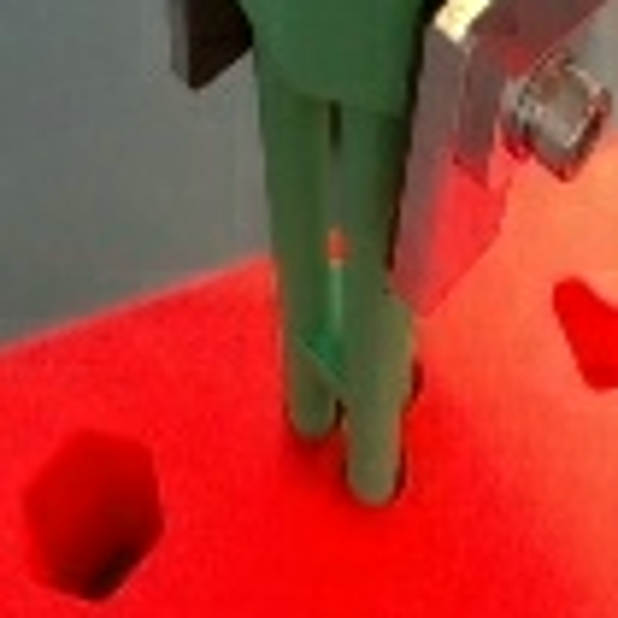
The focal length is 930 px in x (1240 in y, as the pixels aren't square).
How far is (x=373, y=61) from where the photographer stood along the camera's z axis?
0.13m

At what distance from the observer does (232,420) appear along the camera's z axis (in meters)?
0.23

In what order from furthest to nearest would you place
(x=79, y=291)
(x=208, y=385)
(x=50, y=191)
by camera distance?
(x=50, y=191) → (x=79, y=291) → (x=208, y=385)

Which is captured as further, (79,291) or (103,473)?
(79,291)

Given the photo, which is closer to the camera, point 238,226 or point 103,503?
point 103,503

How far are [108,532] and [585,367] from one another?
133mm

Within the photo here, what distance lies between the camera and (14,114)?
1.164 ft

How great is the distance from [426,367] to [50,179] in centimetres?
17.1

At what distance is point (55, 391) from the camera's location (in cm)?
23.4

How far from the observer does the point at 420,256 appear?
0.440 feet

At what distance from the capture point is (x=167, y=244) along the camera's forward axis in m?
0.32

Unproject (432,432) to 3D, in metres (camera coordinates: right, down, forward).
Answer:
(0.029, 0.022, 0.223)

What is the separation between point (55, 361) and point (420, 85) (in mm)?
145

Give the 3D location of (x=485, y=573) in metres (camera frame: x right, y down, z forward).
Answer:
(0.039, 0.044, 0.206)

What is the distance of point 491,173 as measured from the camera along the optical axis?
122 millimetres

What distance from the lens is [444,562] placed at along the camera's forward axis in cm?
20.7

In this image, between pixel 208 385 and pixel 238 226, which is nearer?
pixel 208 385

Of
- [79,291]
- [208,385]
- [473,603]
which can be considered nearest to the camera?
[473,603]

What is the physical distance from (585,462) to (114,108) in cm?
21.3

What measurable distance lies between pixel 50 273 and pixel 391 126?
0.21 m

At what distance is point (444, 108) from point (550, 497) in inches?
4.48

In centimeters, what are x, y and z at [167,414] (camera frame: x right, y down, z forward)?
(-3.5, 2.0, 22.9)

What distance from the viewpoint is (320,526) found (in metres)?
0.21
